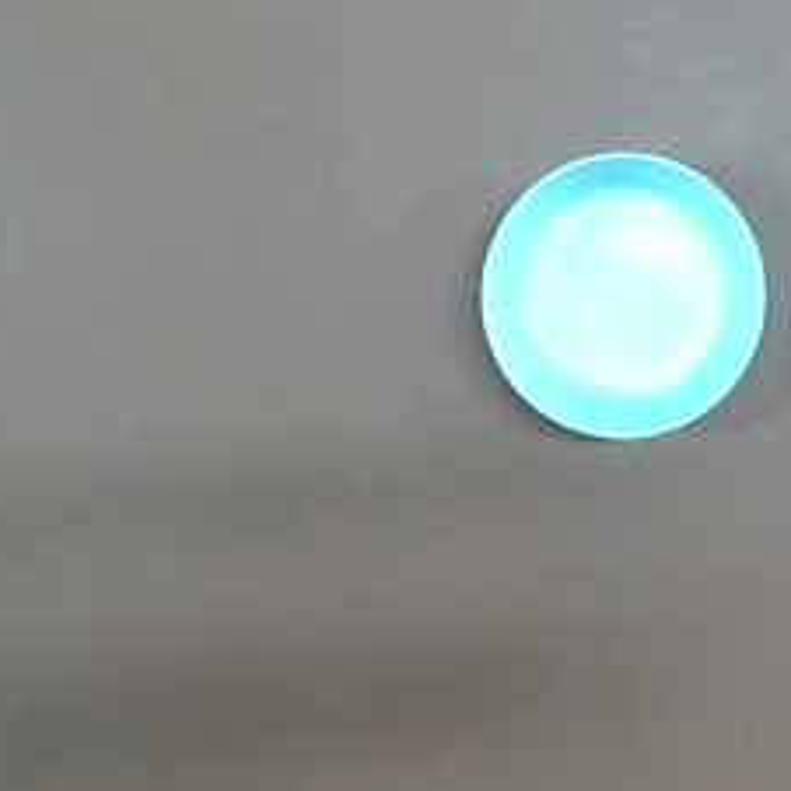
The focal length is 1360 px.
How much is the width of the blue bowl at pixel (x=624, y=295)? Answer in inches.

4.9 in.

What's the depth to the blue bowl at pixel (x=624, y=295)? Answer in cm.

60.9 cm.

